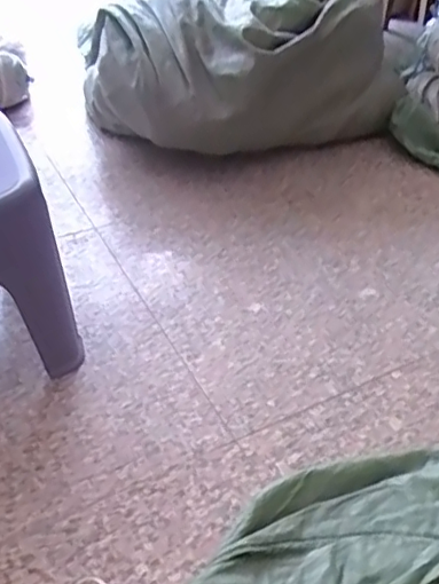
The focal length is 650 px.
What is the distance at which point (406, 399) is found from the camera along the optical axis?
1081 mm

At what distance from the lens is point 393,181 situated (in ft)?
5.284

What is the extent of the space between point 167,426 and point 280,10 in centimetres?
101.8

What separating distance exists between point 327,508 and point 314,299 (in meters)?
0.442

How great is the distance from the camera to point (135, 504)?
912 millimetres

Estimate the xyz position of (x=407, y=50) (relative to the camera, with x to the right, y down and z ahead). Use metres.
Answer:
(0.696, -0.893, 2.351)

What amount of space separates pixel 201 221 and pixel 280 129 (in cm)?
32.5

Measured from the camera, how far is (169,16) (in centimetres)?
153.6

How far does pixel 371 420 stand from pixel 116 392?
409mm

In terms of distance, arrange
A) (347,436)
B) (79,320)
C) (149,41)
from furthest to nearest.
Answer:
(149,41)
(79,320)
(347,436)

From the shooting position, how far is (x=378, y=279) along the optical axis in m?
1.309

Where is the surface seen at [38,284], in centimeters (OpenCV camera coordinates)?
(-28.7, -1.2, 104.2)

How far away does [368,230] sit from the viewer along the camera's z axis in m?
1.437

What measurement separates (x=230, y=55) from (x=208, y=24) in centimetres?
11.1

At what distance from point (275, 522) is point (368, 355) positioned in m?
0.379

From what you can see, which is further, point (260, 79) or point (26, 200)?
point (260, 79)

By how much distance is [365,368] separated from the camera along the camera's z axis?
1.125 meters

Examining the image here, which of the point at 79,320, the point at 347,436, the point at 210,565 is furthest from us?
the point at 79,320

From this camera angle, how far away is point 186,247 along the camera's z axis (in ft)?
4.476

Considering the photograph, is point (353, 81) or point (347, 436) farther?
point (353, 81)

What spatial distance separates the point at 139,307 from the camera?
120.8cm

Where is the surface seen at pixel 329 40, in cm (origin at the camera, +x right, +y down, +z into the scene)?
(26.2, -59.9, 151.6)

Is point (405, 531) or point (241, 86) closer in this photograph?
point (405, 531)
